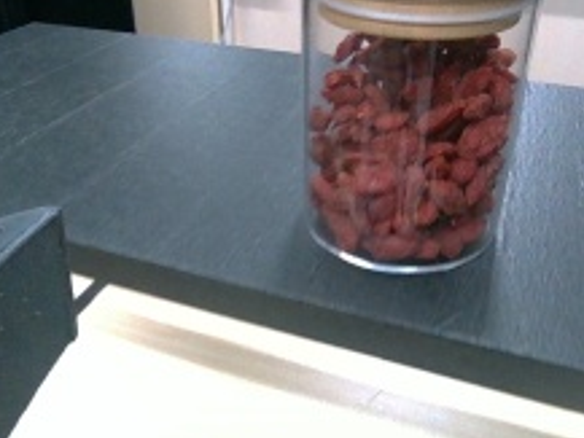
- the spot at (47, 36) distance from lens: 36 cm
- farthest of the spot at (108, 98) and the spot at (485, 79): The spot at (108, 98)
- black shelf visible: Yes
